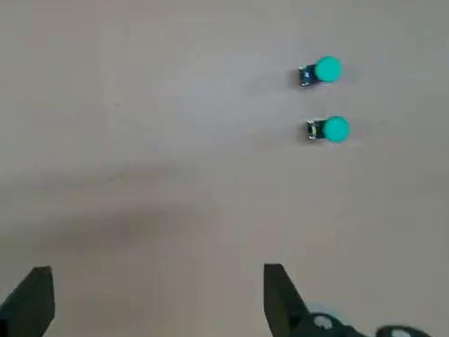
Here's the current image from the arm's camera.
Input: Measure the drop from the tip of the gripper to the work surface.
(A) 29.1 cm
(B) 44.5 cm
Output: (B) 44.5 cm
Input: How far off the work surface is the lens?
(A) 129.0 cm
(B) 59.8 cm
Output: (B) 59.8 cm
